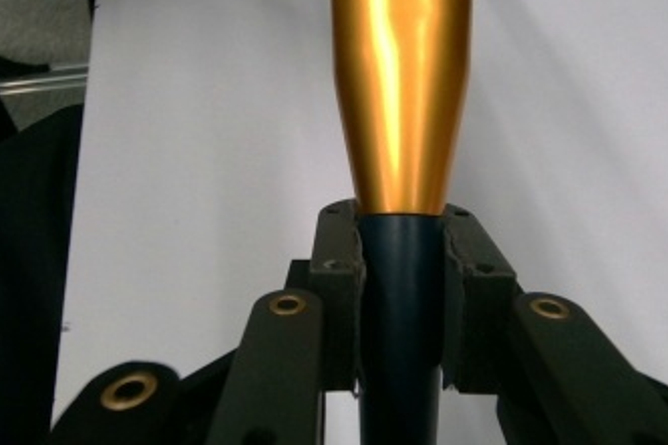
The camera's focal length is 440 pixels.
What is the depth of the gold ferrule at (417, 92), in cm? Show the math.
Physical size ≈ 2.4 cm
Edge pixels: (337, 92), (463, 92)
Size in the image = 463 - 337 = 126 px
Depth = focal length · physical size / size in the image = 440 · 2.4 / 126 = 8.4 cm
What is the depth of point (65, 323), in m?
0.173
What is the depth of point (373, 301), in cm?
7.6
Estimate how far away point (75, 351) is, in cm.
16.8
